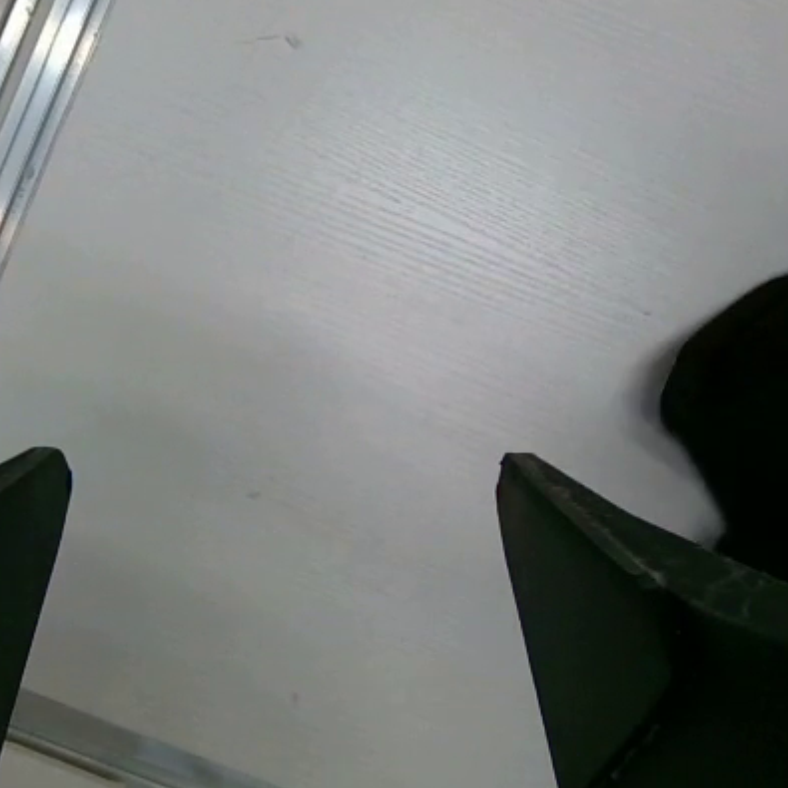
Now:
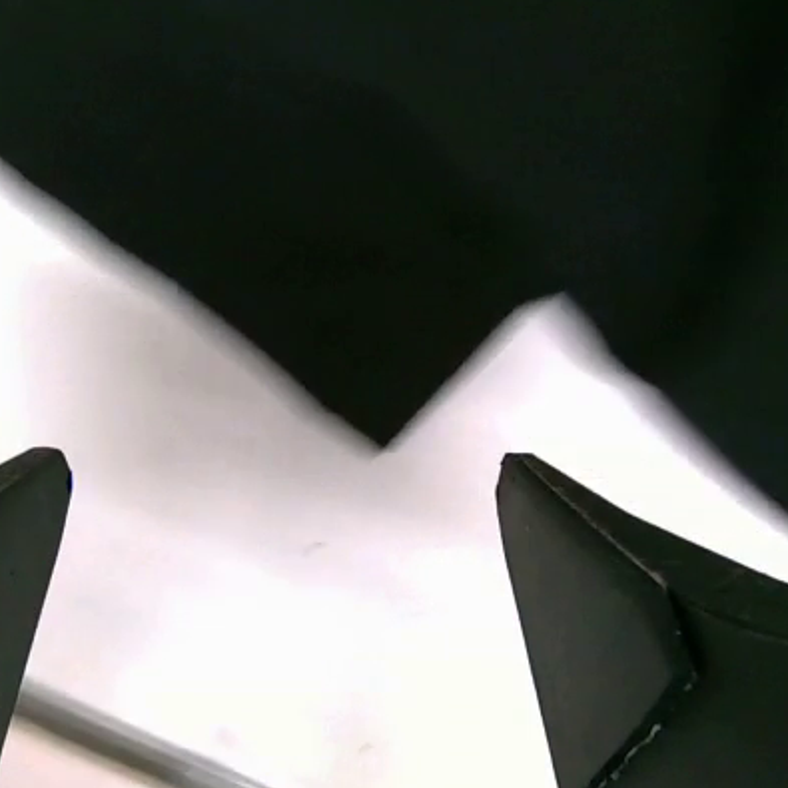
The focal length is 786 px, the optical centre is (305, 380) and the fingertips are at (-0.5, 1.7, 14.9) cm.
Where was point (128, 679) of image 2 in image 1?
[84, 658]
